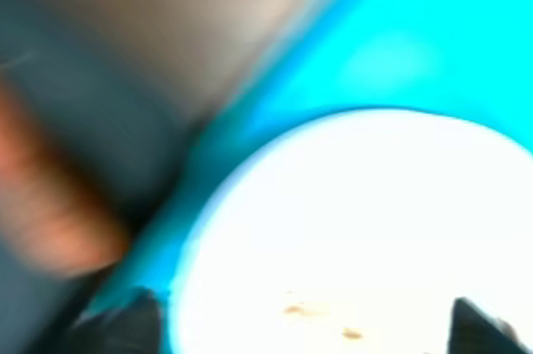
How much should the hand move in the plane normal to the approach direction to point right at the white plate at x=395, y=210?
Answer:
Right by 0.044 m, down by 0.072 m.
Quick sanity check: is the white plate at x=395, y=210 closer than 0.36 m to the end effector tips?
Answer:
Yes.
